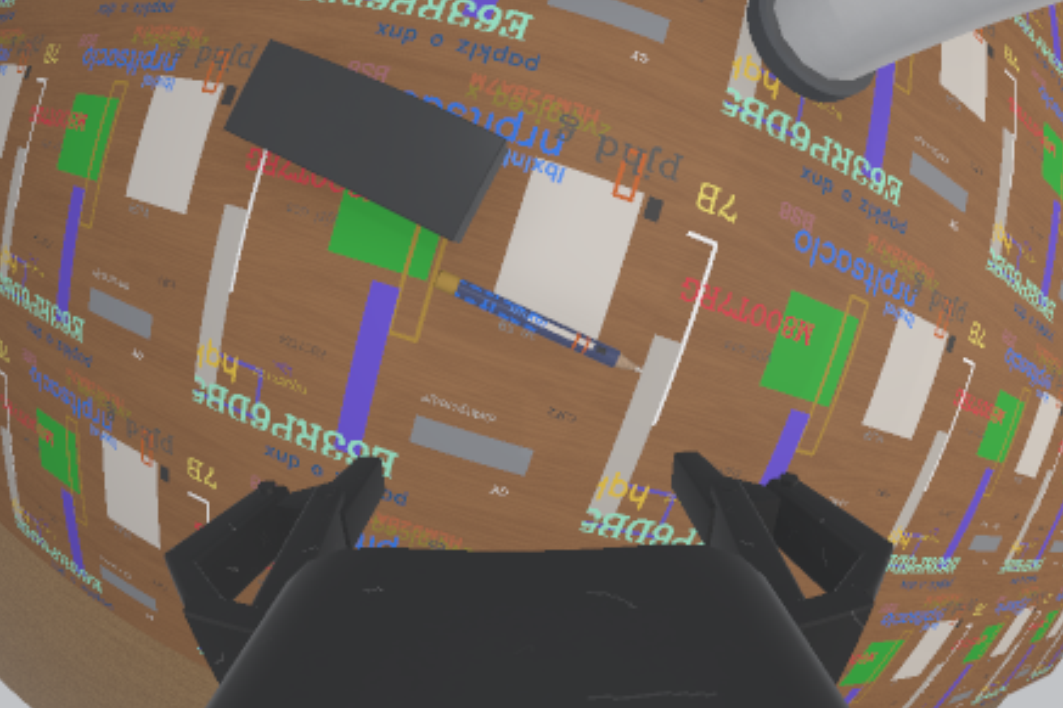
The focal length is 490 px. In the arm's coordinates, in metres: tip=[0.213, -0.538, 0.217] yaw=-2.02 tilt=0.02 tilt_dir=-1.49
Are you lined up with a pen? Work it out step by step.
Pen: pixel (531, 322)
Spot straight below the gripper: (522, 359)
Gap right in the image ≈ 0.005 m
Gap up in the image ≈ 0.021 m
Image right, in the arm's axes = (cos(yaw), sin(yaw)) = (cos(-2.02), sin(-2.02)) = (-0.434, -0.901)
Image up, in the arm's axes = (-sin(yaw), cos(yaw)) = (0.901, -0.434)
Move = gap right * image right + gap up * image up = 0.005 * (-0.434, -0.901) + 0.021 * (0.901, -0.434) = (0.017, -0.014) m
New position = tip + move = (0.213, -0.538) + (0.017, -0.014) = (0.230, -0.552) m
Distance to move = sqrt(0.017^2 + (-0.014)^2) = 0.022 m
Lined up (within 0.02 m)? 0.022 >= 0.02, so no
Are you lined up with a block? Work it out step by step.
Block: pixel (368, 137)
Spot straight below the gripper: (522, 359)
Gap right in the image ≈ -0.069 m
Gap up in the image ≈ 0.114 m
Image right, in the arm's axes = (cos(yaw), sin(yaw)) = (cos(-2.02), sin(-2.02)) = (-0.434, -0.901)
Image up, in the arm's axes = (-sin(yaw), cos(yaw)) = (0.901, -0.434)
Move = gap right * image right + gap up * image up = -0.069 * (-0.434, -0.901) + 0.114 * (0.901, -0.434) = (0.133, 0.013) m
New position = tip + move = (0.213, -0.538) + (0.133, 0.013) = (0.346, -0.525) m
Distance to move = sqrt(0.133^2 + 0.013^2) = 0.134 m
Lined up (within 0.02 m)? 0.134 >= 0.02, so no
